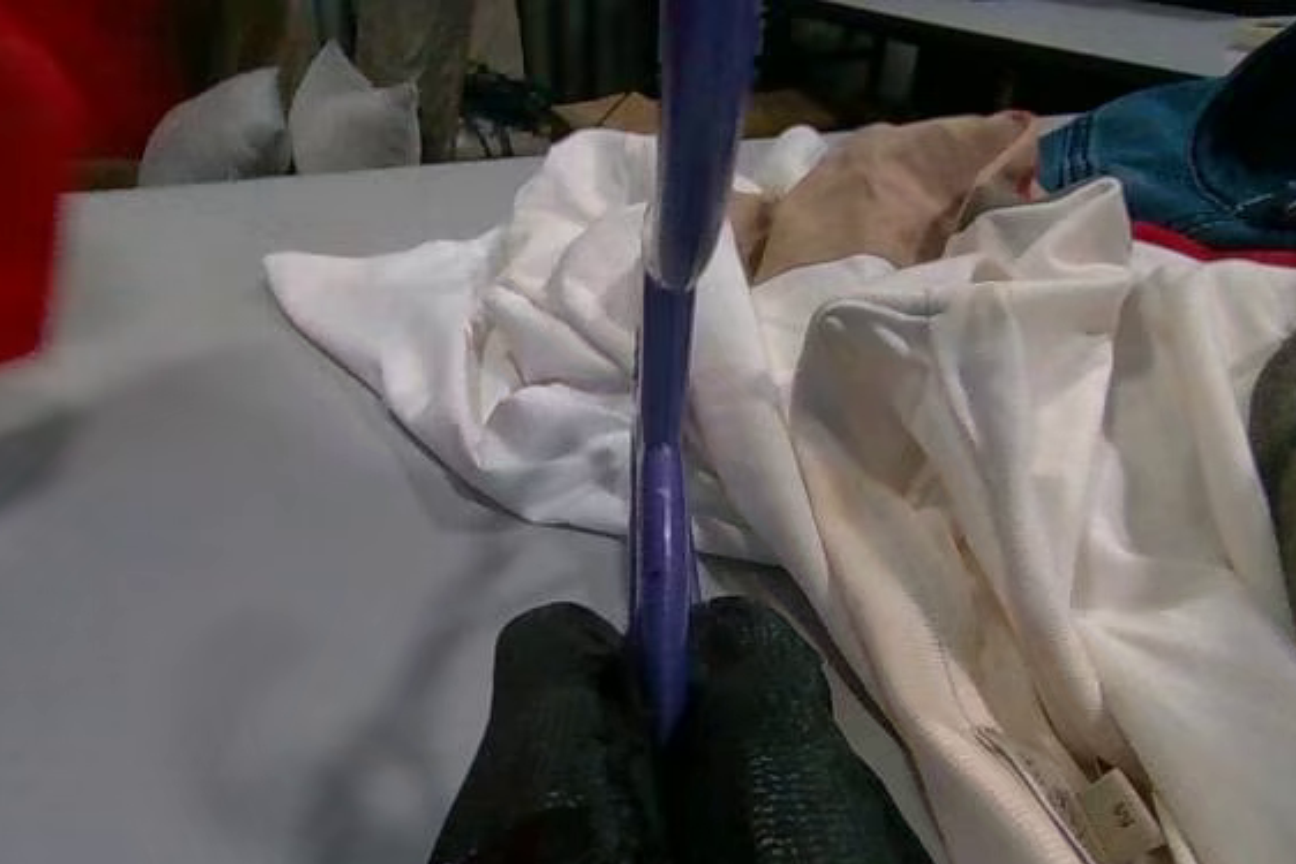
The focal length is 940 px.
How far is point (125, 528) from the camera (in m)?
0.280
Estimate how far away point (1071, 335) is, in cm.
23.2
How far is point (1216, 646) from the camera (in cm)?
16.4
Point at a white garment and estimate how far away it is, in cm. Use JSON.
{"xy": [981, 443], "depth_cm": 19.5}
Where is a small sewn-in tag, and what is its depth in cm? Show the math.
Position in the image: (1119, 819)
Edge pixels: (1094, 831), (1145, 803)
Size in the image = sqrt((1145 - 1094)^2 + (831 - 803)^2) = 58 px
Actual size: about 1.0 cm
Distance from the camera = focal length * actual size / size in the image = 940 * 1.0 / 58 = 16.2 cm
